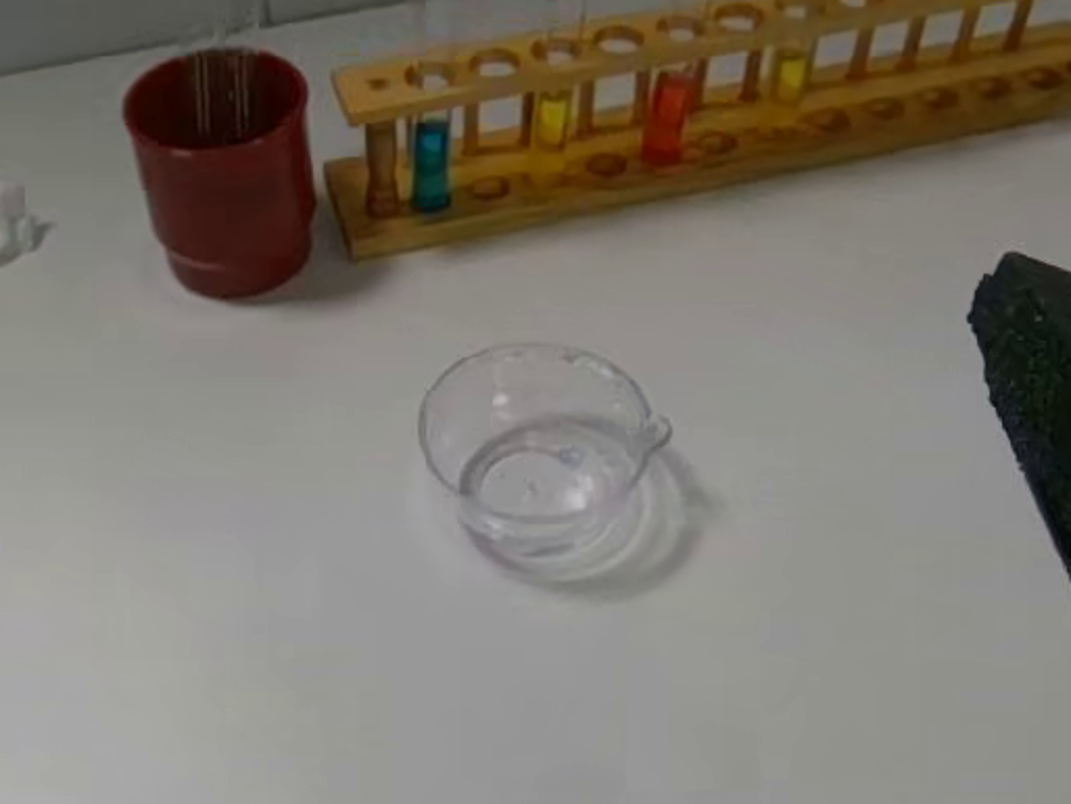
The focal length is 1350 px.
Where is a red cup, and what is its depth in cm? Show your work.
Position in the image: (216, 103)
Edge pixels: (212, 51), (228, 296)
Size in the image = sqrt((228 - 212)**2 + (296 - 51)**2) = 246 px
Actual size ~ 11.1 cm
Depth = focal length * actual size / size in the image = 1350 * 11.1 / 246 = 60.9 cm
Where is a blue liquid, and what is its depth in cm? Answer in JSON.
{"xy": [437, 124], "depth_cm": 60.8}
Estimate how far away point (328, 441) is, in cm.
55.7
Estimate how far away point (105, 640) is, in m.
0.499
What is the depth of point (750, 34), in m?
0.590
